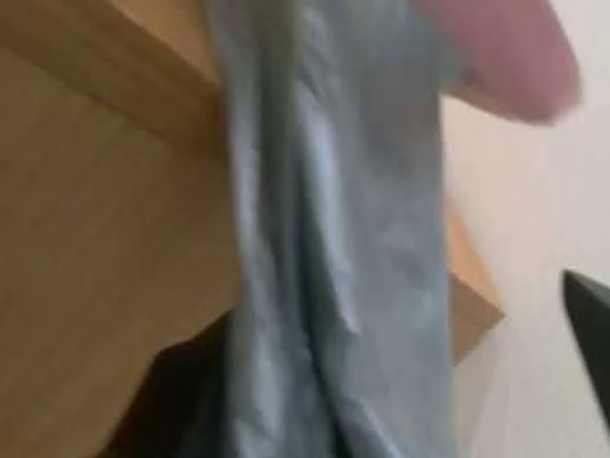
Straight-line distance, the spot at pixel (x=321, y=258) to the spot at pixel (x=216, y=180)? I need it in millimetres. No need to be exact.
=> The distance is about 35 millimetres.
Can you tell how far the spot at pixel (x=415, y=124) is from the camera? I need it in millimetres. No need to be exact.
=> 112 millimetres from the camera.
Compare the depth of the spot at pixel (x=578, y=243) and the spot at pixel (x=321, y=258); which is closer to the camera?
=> It looks like the spot at pixel (x=321, y=258) is nearer.
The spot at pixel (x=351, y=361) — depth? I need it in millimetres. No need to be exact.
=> Approximately 95 millimetres.
